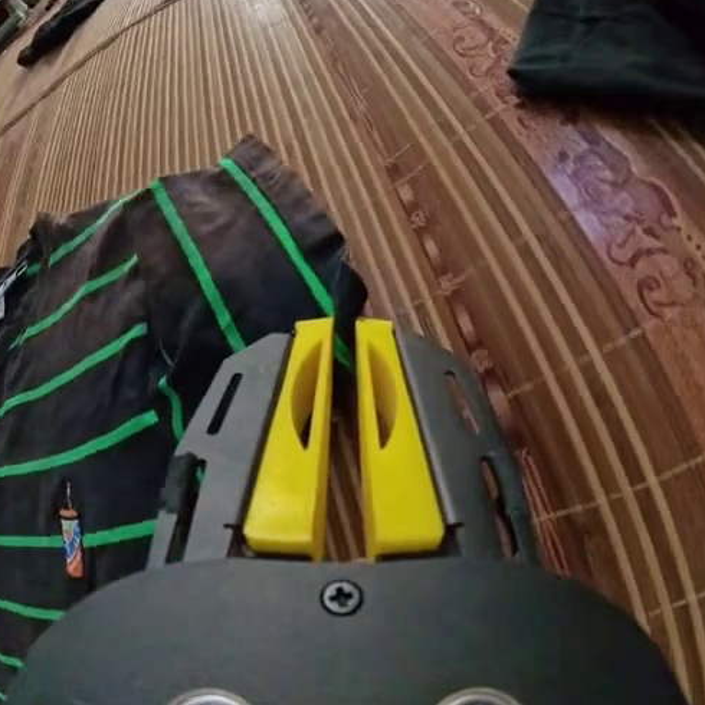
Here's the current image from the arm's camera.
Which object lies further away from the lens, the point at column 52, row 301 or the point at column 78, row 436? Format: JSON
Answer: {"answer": "point at column 52, row 301"}
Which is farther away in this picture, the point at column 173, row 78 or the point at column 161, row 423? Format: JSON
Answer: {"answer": "point at column 173, row 78"}
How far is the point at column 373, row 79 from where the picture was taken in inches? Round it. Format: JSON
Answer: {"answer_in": 12}
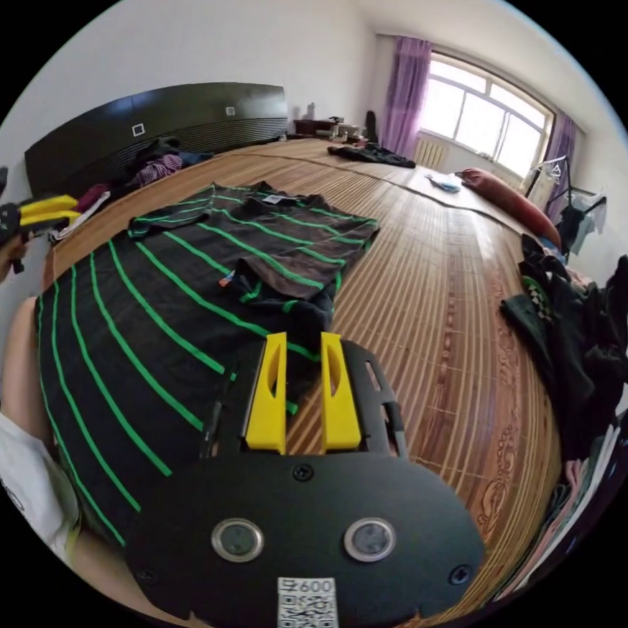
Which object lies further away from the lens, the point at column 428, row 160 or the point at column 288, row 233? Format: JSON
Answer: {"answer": "point at column 428, row 160"}
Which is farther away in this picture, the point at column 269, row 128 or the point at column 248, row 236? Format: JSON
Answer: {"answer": "point at column 269, row 128"}
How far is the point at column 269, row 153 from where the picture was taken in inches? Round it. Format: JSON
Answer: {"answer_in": 43}
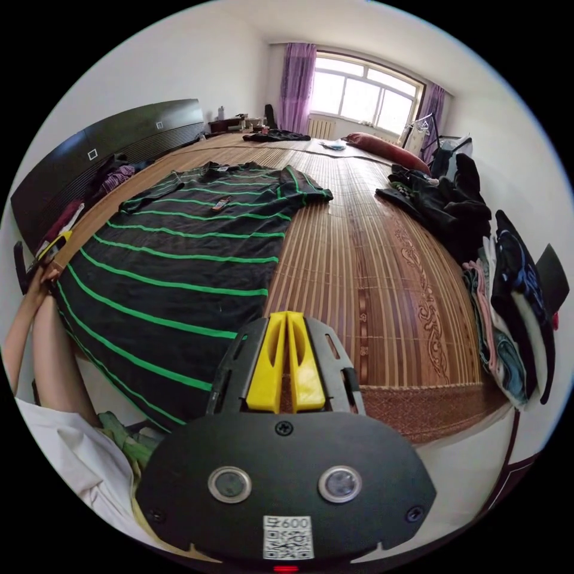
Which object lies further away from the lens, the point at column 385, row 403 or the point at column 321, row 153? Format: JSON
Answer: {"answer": "point at column 321, row 153"}
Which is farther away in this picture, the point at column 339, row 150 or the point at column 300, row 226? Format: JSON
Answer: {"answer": "point at column 339, row 150"}
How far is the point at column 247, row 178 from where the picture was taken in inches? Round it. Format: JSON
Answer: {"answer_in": 23}
